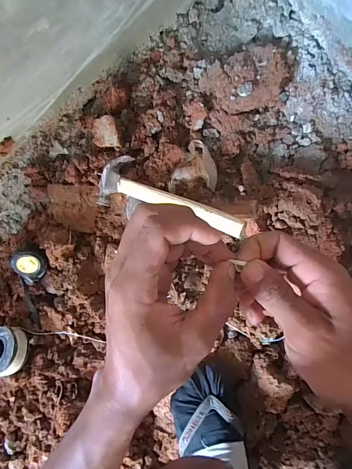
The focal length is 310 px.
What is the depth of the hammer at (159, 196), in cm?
52.3
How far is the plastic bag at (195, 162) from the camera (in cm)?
58.9
